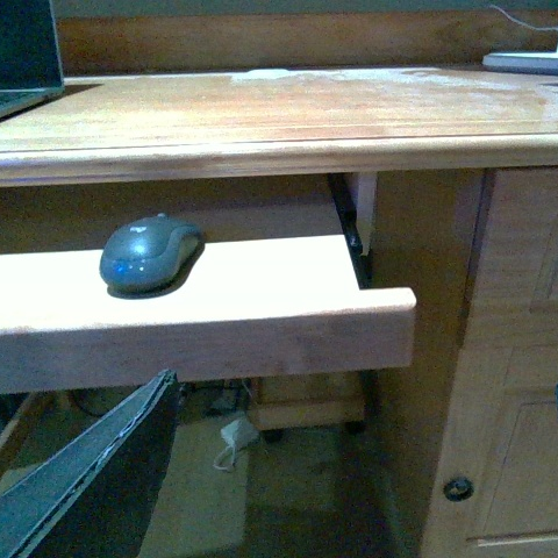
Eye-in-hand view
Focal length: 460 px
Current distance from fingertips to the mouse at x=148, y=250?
Around 223 mm, I'd say.
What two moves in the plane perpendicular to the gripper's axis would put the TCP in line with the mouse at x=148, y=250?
It's 118 mm to the left and 55 mm down.
